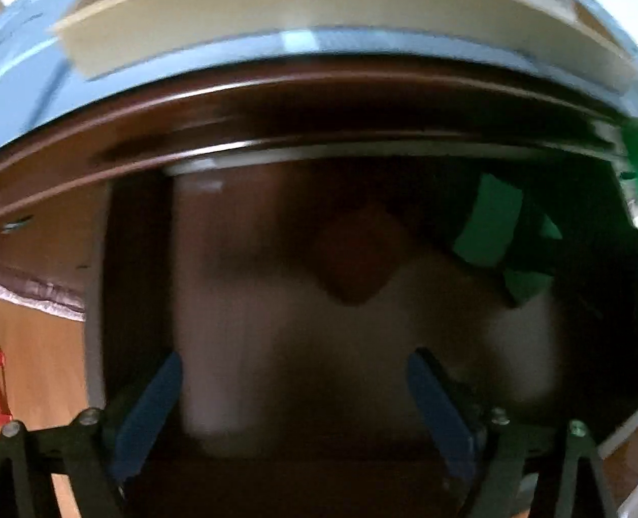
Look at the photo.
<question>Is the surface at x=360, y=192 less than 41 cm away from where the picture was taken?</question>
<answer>yes</answer>
